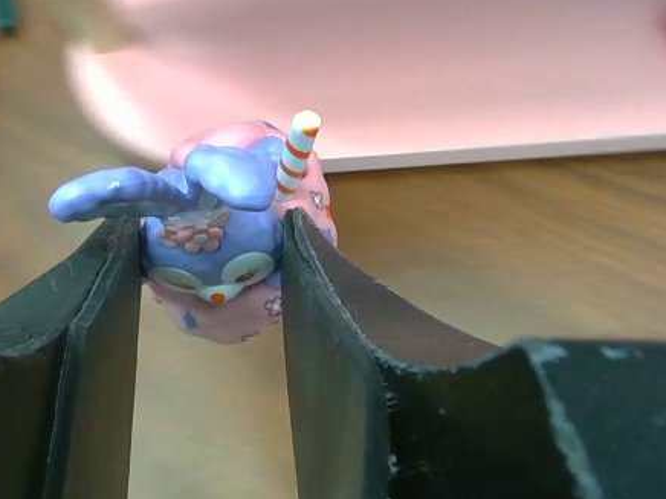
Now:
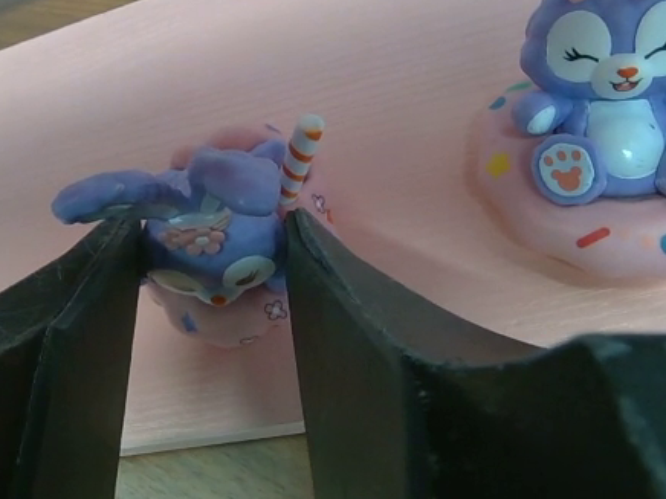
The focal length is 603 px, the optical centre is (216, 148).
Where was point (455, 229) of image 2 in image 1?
[650, 49]
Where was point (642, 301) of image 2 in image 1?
out of view
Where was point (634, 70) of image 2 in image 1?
out of view
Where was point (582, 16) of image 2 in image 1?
out of view
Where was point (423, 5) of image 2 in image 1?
out of view
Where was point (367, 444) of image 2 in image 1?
on the gripper
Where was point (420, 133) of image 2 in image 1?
out of view
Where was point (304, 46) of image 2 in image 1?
out of view
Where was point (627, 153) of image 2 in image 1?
out of view
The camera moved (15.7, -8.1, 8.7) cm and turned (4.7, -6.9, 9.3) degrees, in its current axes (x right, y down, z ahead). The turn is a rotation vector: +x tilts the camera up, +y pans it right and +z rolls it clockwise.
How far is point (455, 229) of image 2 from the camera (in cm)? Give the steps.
In image 1: (650, 49)
Lens distortion: too large to triangulate
Depth by eye ≈ 16.5 cm
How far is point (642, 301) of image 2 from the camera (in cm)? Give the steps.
In image 1: out of view, so can't triangulate
Depth by eye ≈ 14.0 cm
